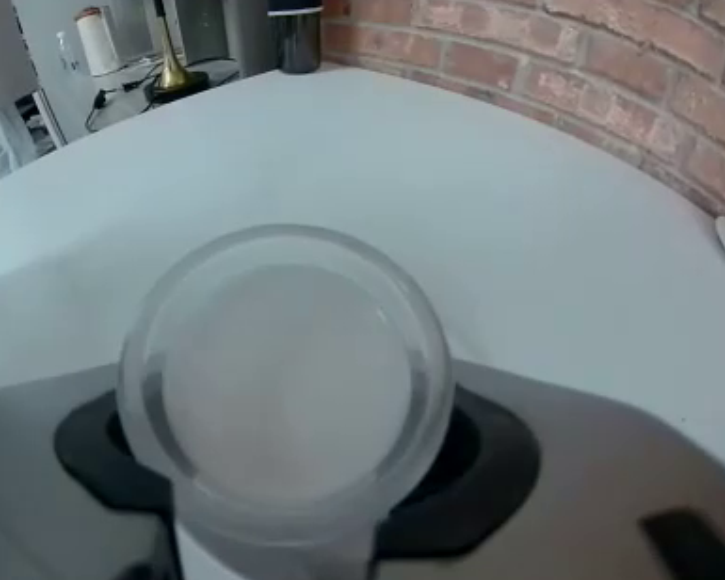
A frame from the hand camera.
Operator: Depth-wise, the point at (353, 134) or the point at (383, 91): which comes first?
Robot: the point at (353, 134)
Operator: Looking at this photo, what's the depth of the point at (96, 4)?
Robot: 501 mm
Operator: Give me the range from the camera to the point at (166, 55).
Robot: 301 mm
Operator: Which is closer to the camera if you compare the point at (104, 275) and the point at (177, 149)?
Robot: the point at (104, 275)
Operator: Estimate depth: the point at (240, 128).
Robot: 254 mm
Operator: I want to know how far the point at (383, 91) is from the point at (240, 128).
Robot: 220 mm
